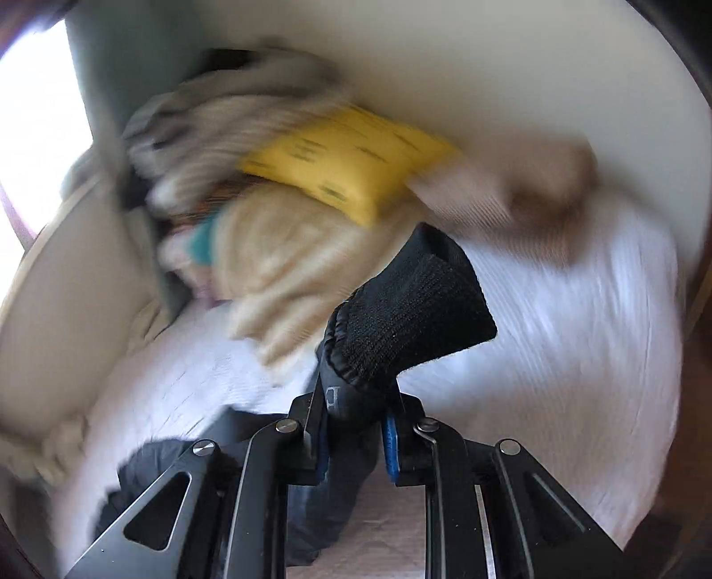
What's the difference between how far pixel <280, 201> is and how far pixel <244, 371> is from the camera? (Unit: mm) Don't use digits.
seventy-one millimetres
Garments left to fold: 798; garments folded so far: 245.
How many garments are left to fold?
798 garments.
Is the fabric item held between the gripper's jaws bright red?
No, it is black or very dark.
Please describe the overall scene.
A two-jawed gripper is holding part of a dark garment above a bed with a pale cover. A pile of blankets, other fabrics and a cushion lies towards the far side, against a plain wall. Bright light enters from the left, and the background is blurred.
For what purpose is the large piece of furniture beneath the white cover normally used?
Sleeping or resting.
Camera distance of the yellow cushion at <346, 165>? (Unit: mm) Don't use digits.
three hundred fifty-nine millimetres
